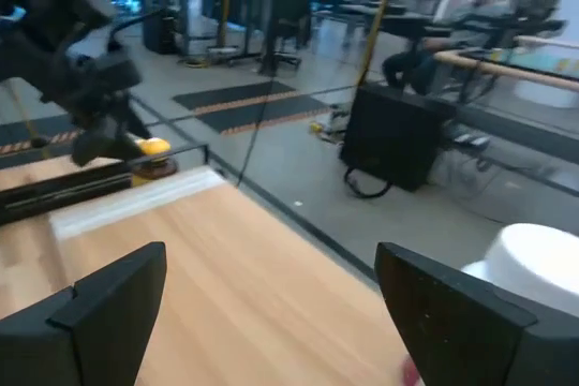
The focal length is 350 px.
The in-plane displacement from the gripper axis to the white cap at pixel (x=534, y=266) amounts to 12 cm to the right and 3 cm down.
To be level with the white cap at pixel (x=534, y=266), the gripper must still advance 4 cm.
